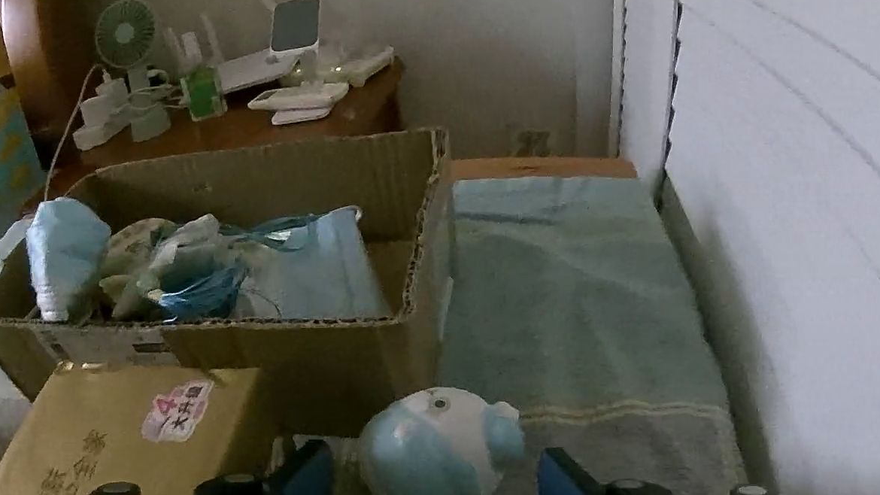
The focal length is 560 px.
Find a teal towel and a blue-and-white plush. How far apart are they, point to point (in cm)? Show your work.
Teal towel: pixel (569, 299), depth ≈ 25.9 cm
Blue-and-white plush: pixel (433, 460), depth ≈ 16.0 cm
Offset in the image plane ≈ 8.0 cm
Depth offset = 25.9 - 16.0 = 9.9 cm
Straight-line distance = √(offset in the image plane² + depth offset²) = √(8.0² + 9.9²) = 12.7 cm
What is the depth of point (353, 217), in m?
0.251
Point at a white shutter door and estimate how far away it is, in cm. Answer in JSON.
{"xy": [832, 185], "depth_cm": 15.0}
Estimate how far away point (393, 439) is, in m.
0.163
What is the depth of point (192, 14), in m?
0.769
